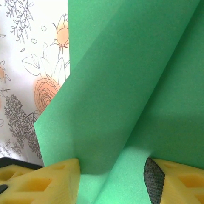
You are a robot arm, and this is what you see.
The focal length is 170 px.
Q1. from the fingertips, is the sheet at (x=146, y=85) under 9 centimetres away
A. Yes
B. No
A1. A

